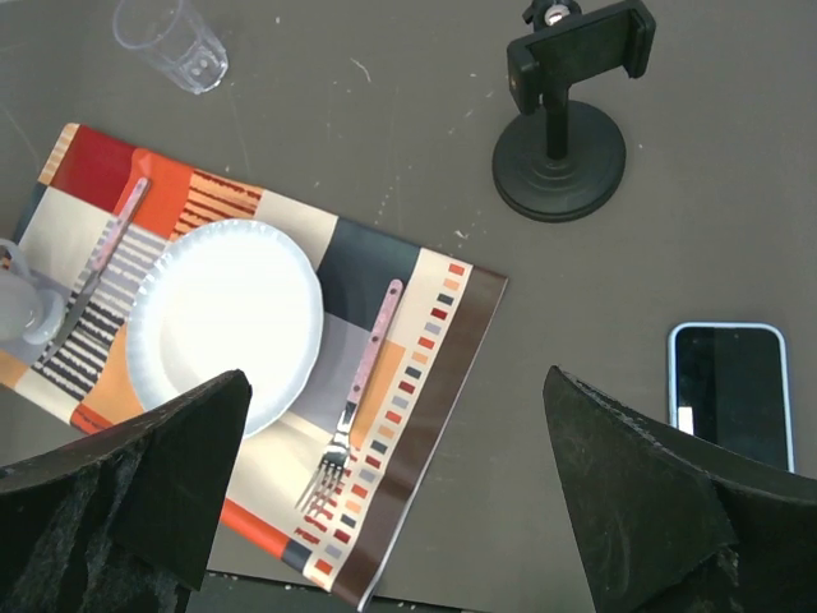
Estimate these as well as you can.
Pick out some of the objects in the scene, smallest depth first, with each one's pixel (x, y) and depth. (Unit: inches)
- black smartphone: [729, 387], 14.4 in
- black phone holder stand: [562, 158], 16.6 in
- fork with pink handle: [329, 471], 17.3 in
- colorful patterned placemat: [439, 327], 17.4 in
- white plate: [231, 294], 19.1 in
- clear drinking glass: [171, 36], 19.8 in
- knife with pink handle: [98, 263], 22.0 in

